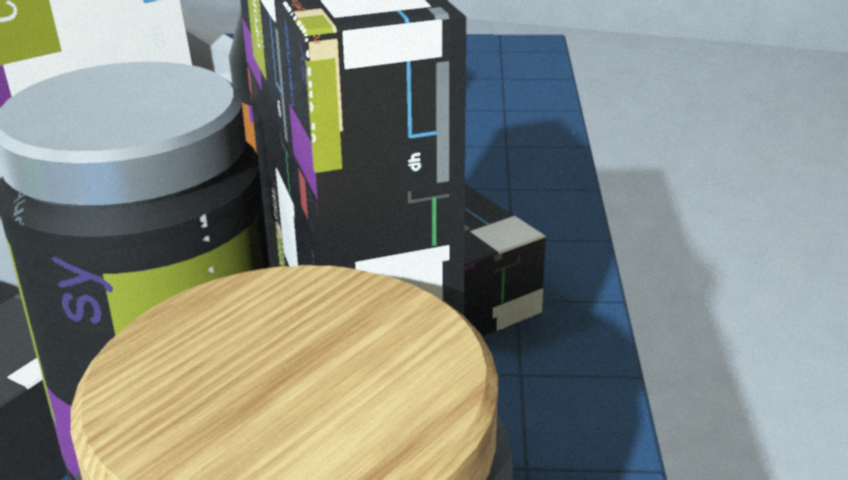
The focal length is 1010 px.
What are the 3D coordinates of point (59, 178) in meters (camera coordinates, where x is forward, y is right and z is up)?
(0.233, -0.085, 0.014)

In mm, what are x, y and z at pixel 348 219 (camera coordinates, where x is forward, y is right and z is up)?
(213, -16, 4)

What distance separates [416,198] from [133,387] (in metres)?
0.075

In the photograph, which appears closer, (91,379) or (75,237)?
(91,379)

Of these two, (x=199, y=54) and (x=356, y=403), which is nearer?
(x=356, y=403)

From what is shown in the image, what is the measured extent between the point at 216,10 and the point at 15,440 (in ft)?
9.345

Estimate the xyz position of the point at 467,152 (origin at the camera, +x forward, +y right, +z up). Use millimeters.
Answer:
(563, 24, 49)

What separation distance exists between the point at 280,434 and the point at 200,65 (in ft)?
1.284

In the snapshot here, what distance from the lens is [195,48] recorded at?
1.695 ft

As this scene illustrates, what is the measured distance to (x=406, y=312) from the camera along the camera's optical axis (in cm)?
18.6

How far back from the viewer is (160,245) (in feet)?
0.795

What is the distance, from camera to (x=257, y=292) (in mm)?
192

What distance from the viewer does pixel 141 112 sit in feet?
0.821

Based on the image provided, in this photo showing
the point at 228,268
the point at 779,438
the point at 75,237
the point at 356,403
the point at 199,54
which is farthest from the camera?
the point at 779,438

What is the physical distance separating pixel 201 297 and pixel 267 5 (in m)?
0.074

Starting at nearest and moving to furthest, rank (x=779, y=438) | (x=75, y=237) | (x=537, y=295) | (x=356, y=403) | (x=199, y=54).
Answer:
(x=356, y=403)
(x=75, y=237)
(x=537, y=295)
(x=199, y=54)
(x=779, y=438)

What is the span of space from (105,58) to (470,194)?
176mm

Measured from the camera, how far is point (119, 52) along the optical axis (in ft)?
1.496

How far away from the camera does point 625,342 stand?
0.408 meters

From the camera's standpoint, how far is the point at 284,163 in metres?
0.243

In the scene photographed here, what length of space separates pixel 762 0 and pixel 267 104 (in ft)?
8.670

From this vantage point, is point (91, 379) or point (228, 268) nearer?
point (91, 379)

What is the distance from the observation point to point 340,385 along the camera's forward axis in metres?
0.168
